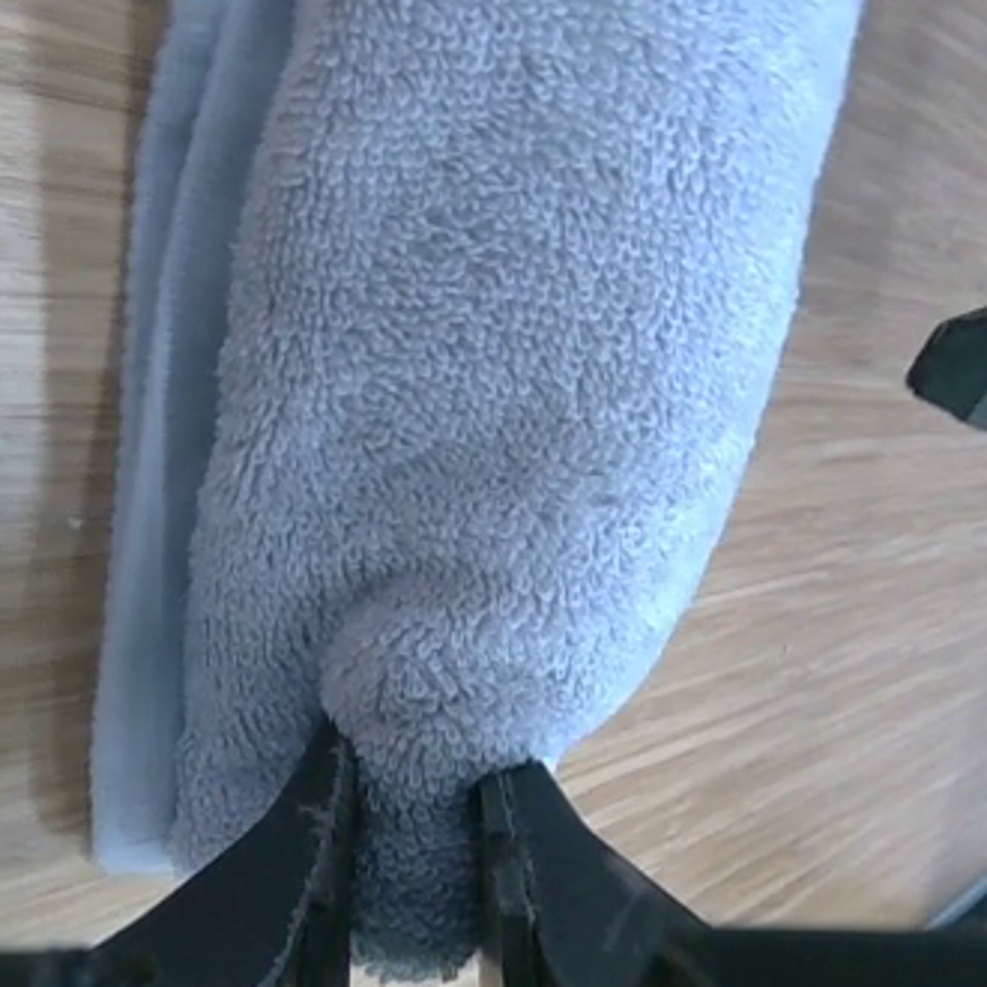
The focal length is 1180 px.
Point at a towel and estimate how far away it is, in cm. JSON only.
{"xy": [551, 124], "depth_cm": 12.0}
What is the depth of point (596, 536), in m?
0.127
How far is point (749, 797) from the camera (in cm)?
31.0
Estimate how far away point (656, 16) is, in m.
0.117
